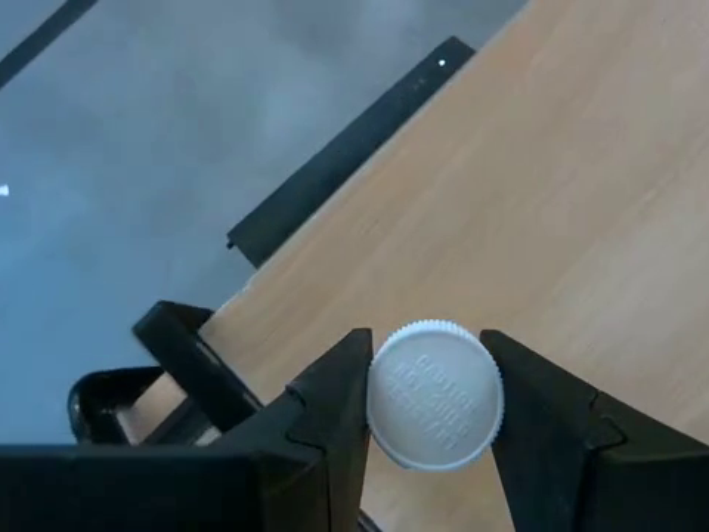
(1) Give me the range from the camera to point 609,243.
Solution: around 143 millimetres
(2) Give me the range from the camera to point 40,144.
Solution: around 1175 millimetres
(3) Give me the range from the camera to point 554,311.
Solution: around 143 millimetres
